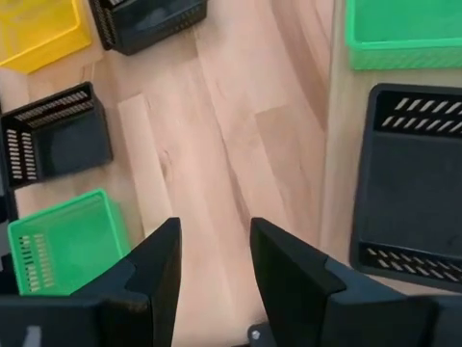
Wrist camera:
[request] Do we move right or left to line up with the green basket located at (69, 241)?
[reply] left
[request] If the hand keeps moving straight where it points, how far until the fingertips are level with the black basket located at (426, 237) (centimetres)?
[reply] 9.2
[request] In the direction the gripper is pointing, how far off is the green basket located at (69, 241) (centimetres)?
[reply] 29.0
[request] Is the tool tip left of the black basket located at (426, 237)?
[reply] yes
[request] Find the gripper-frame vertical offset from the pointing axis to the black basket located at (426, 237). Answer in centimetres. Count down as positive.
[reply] 6.1
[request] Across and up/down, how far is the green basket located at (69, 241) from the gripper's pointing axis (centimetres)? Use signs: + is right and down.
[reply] [-18.6, 19.0]
